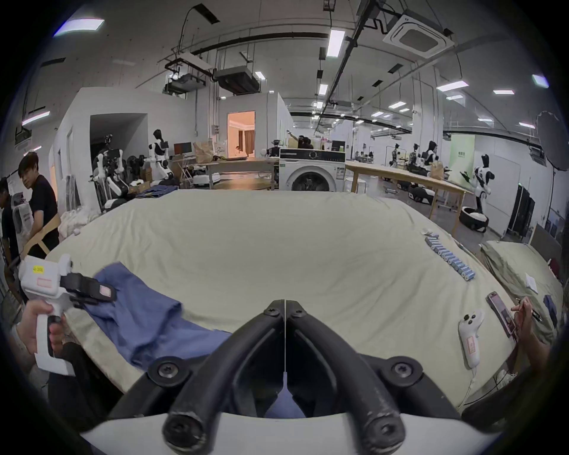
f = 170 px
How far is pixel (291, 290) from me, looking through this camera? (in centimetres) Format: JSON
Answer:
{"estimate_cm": 32.4}
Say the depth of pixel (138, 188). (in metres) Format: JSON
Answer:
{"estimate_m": 2.262}
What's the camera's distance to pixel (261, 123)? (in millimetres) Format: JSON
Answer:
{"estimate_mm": 5430}
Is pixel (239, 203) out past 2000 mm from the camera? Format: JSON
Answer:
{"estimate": false}
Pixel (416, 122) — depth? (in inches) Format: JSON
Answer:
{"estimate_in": 161.2}
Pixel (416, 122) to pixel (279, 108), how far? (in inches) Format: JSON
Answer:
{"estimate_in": 205.5}
